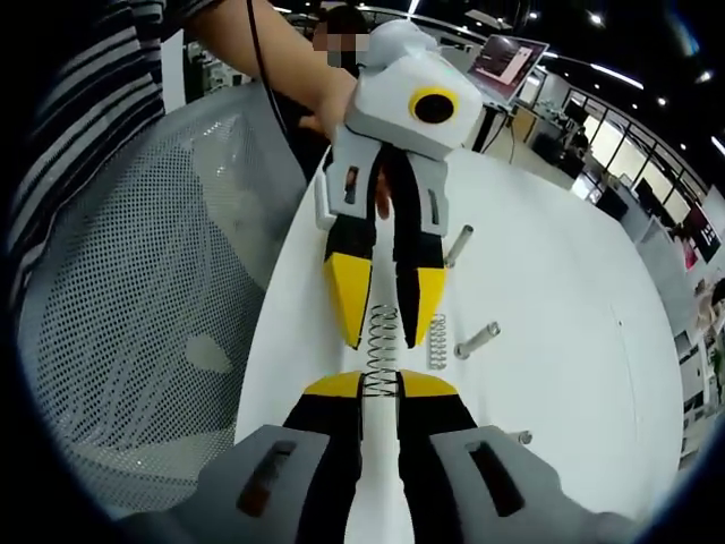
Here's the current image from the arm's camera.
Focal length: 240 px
**Question:** Is the separation between the surface at (502,360) and the camera under 400 millimetres? Answer yes or no.
**Answer:** Yes

**Question:** Roughly how much farther back than the surface at (241,268) is the surface at (539,153) (millimeters)? Digits only.
**Answer:** 3251

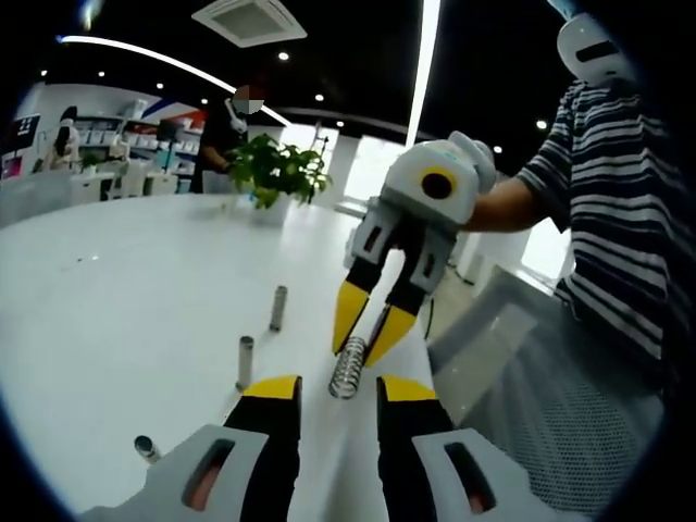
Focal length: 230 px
**Question:** Is the separation between the surface at (245,353) and the camera under 79 millimetres? Answer yes or no.
**Answer:** No

**Question:** Roughly how much farther back than the surface at (331,457) is the surface at (199,176) (millimeters)? Digits only.
**Answer:** 1004

